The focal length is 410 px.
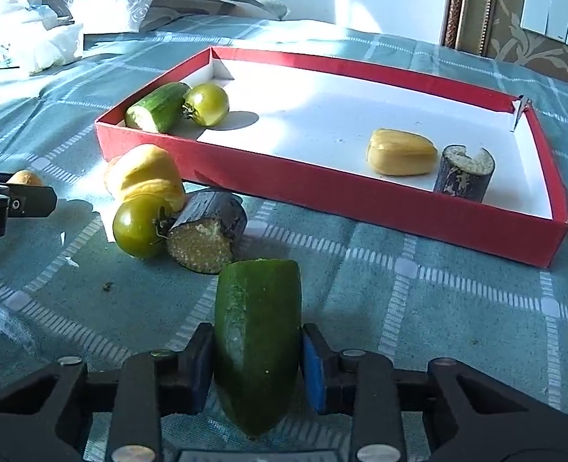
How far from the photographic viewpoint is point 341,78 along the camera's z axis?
0.376 meters

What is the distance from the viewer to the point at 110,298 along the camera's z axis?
0.195m

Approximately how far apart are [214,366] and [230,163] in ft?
0.483

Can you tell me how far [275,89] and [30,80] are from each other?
31.8 cm

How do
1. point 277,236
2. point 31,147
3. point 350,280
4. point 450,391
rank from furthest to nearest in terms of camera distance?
point 31,147 → point 277,236 → point 350,280 → point 450,391

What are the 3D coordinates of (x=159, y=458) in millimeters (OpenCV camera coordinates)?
(-19, 35, 55)

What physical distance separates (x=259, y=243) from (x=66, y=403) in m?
0.170

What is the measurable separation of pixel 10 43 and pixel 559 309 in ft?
2.213

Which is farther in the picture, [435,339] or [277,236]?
[277,236]

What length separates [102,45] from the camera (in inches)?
20.73

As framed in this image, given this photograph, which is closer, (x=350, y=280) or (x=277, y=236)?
(x=350, y=280)

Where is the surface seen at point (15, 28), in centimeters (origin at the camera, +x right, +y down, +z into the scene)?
(-36.6, -28.3, 44.1)

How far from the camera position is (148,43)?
20.34 inches

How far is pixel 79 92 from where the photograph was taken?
1.268ft

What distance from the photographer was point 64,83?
16.27 inches

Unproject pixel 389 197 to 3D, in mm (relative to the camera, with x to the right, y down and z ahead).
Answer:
(58, -18, 225)

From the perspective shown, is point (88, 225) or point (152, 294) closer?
point (152, 294)

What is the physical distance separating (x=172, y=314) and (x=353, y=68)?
11.30 inches

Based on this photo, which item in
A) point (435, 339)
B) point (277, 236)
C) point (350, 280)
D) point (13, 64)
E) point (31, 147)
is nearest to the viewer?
point (435, 339)

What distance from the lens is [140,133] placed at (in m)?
0.252

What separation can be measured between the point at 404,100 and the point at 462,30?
358 mm

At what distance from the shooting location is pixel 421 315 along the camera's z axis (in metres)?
0.197

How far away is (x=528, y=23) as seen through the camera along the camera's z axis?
54.0cm
